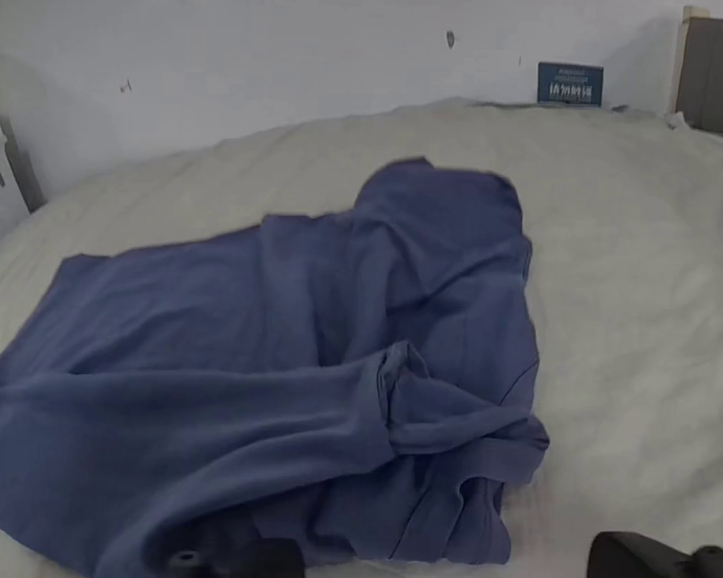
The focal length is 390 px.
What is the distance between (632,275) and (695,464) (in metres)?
0.165

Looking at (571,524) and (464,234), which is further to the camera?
(464,234)

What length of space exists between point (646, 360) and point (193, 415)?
25.2 cm

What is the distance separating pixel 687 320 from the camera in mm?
210

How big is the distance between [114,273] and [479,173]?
415mm

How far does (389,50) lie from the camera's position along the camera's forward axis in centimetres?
91.5

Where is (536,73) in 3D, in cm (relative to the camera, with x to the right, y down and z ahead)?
(41.0, -57.9, 87.0)

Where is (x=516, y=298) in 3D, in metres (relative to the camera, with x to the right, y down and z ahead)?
(0.090, 0.004, 0.219)

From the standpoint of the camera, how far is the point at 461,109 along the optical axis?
0.815 meters

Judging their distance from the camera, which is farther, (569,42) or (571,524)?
(569,42)

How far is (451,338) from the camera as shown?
8.38 inches

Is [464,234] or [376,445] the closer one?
[376,445]

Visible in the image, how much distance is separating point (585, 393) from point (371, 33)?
1.013 m

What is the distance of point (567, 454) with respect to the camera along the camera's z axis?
0.540ft

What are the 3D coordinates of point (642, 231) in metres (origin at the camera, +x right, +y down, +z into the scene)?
(0.253, -0.065, 0.300)

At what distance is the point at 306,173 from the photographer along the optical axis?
1.815 ft

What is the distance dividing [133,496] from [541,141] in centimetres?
62.2

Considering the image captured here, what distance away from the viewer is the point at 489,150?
0.514m

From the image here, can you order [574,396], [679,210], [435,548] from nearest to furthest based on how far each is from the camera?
[435,548], [574,396], [679,210]

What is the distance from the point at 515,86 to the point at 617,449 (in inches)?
39.27

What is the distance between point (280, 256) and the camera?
336 millimetres

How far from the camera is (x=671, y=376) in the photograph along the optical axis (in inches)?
7.15

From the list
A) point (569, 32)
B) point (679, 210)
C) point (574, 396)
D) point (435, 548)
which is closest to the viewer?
point (435, 548)
